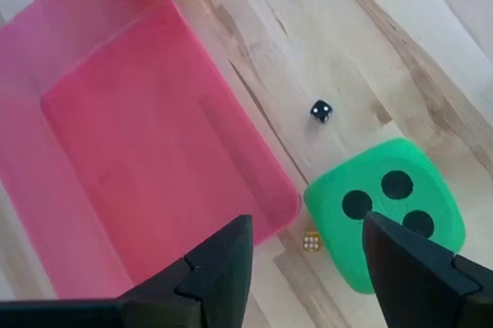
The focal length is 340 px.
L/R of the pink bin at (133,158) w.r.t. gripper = left
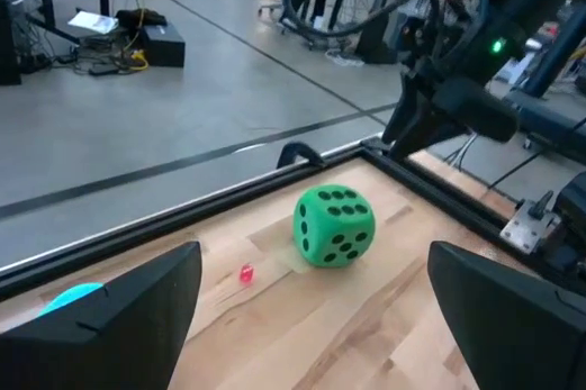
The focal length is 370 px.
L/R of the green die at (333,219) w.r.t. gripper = right
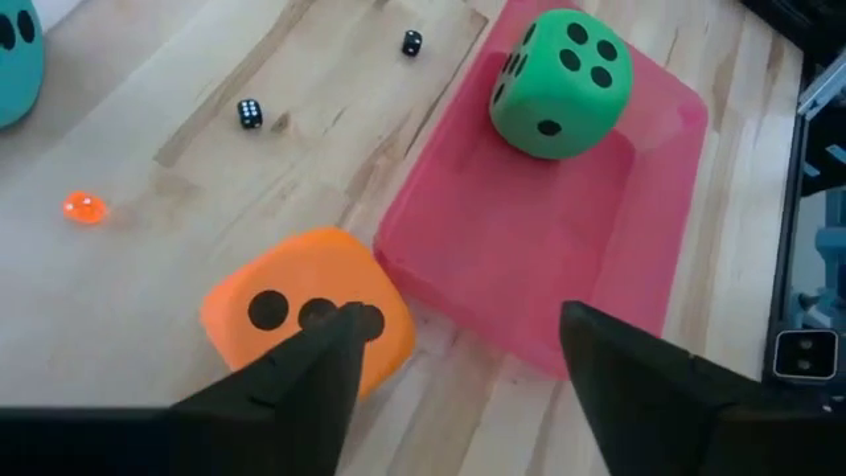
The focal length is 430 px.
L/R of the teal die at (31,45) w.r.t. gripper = left
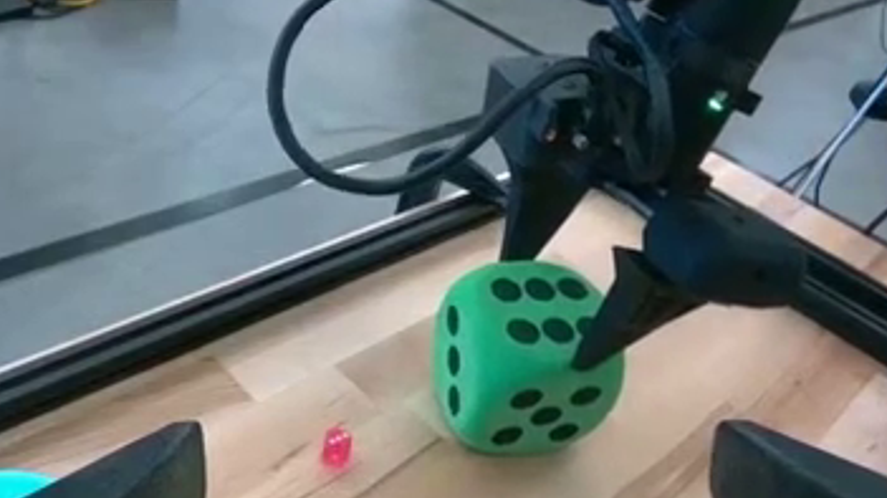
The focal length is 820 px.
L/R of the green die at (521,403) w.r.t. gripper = right
